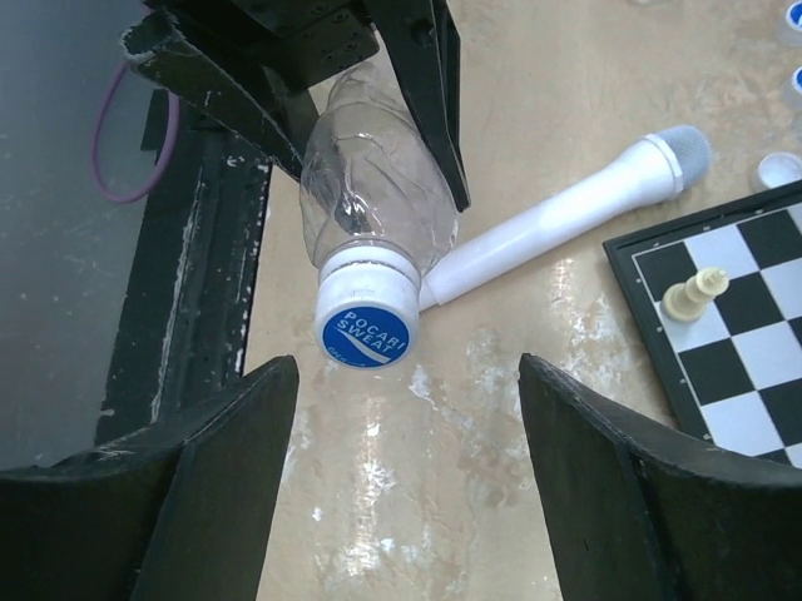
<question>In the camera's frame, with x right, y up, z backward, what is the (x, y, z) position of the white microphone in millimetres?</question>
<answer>(169, 96, -322)</answer>
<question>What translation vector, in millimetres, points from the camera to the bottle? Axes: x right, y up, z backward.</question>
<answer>(-11, 33, -157)</answer>
